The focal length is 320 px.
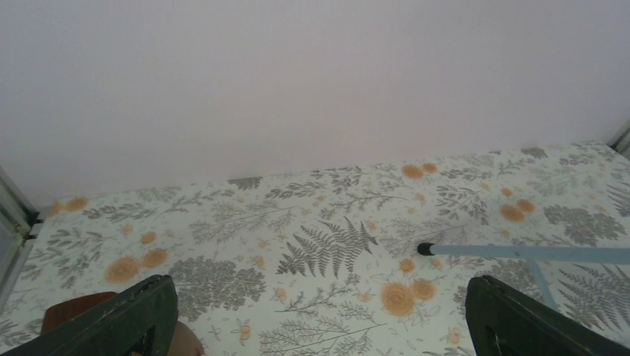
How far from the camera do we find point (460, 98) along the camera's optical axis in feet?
1.830

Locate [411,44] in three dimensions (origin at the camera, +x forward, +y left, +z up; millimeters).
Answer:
(466, -138, 193)

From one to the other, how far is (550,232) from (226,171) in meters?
0.547

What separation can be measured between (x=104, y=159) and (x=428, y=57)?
0.511 meters

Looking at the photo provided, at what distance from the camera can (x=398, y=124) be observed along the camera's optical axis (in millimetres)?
567

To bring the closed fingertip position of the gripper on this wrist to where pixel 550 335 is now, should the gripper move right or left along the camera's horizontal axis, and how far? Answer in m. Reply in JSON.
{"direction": "right", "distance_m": 0.043}

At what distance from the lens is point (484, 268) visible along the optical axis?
1.516 feet

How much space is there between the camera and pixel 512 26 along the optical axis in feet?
1.590

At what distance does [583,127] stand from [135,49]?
0.862 metres

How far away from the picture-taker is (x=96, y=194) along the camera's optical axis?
513 millimetres

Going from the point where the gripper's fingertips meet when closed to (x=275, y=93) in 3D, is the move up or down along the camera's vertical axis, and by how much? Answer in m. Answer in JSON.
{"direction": "up", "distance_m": 0.156}

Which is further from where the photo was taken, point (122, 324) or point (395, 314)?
point (395, 314)

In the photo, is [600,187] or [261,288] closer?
[261,288]

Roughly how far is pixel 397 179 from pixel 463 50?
9.30 inches

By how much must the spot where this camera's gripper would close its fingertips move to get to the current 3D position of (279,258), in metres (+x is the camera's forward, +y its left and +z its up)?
(0.357, 0.053, -0.080)

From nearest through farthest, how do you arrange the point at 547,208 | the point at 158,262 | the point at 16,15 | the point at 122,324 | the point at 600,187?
1. the point at 122,324
2. the point at 16,15
3. the point at 158,262
4. the point at 547,208
5. the point at 600,187

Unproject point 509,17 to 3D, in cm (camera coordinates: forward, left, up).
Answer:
(47.3, -28.7, 23.7)

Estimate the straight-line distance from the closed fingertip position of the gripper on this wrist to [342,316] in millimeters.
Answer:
335

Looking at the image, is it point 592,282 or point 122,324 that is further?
point 592,282

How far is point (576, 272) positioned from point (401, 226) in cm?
26.1

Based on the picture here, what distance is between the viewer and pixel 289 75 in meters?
0.455

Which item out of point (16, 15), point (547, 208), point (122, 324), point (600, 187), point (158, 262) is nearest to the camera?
point (122, 324)

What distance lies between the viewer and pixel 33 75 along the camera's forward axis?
377 millimetres

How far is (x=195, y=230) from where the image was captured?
0.477 m

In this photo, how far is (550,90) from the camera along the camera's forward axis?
0.596 m

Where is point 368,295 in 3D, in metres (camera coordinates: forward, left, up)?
(0.421, -0.069, -0.155)

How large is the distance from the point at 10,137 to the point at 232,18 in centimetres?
33.4
